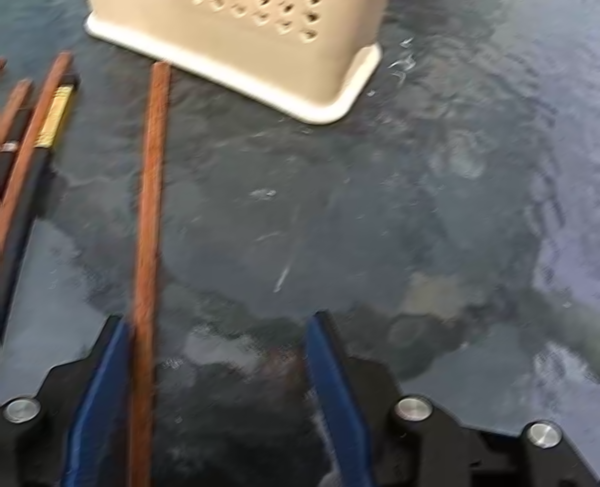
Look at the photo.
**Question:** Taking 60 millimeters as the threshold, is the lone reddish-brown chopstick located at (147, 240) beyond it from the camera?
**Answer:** Yes.

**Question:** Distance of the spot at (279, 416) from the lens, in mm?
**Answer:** It's 123 millimeters away.

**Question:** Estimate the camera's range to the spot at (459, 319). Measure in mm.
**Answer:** That's 144 millimeters.

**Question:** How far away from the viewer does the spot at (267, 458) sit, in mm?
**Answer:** Approximately 117 millimeters.

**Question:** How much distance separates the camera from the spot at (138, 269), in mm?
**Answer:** 136 millimeters from the camera.

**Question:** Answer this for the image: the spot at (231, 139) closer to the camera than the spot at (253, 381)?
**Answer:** No.

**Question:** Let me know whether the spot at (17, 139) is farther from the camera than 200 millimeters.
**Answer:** No.

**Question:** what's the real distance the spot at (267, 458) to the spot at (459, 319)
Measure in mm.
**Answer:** Just about 74 millimeters.

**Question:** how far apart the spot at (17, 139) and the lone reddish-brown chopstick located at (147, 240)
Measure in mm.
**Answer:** They're about 70 millimeters apart.

